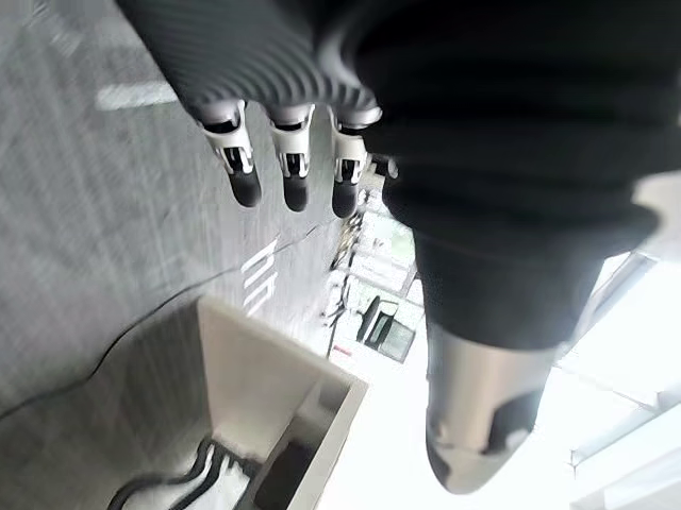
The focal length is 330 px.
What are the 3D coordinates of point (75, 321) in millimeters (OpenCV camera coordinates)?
(-703, 121, 866)

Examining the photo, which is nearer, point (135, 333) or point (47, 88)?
point (47, 88)

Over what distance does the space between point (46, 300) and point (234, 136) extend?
0.915 meters

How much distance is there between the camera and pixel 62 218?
0.735m

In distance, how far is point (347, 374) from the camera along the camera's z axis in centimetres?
114.2

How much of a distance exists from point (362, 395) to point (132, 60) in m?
1.066

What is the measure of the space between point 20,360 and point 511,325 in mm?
1084

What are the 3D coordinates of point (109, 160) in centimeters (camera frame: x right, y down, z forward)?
(-55.0, -26.3, 77.4)

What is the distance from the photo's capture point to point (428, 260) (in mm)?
74

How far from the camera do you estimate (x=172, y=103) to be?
854mm

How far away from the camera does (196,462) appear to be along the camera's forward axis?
3.507ft

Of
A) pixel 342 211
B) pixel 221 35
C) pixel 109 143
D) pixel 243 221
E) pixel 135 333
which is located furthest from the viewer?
pixel 243 221

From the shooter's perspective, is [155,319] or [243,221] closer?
[155,319]

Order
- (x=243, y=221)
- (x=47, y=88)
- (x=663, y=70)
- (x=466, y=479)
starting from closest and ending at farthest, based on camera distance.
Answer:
(x=663, y=70) → (x=466, y=479) → (x=47, y=88) → (x=243, y=221)

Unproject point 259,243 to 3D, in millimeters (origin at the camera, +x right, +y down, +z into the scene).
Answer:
(-408, -143, 1543)

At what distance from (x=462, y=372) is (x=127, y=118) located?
949 mm

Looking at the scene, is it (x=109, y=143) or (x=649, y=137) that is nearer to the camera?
(x=649, y=137)

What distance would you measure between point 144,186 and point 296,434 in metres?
0.835

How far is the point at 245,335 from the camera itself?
1.268 metres

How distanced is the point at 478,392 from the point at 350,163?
10.9 centimetres

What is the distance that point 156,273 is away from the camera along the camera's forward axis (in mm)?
1052

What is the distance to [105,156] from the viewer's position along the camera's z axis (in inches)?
30.07

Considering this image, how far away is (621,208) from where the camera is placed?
0.055 meters
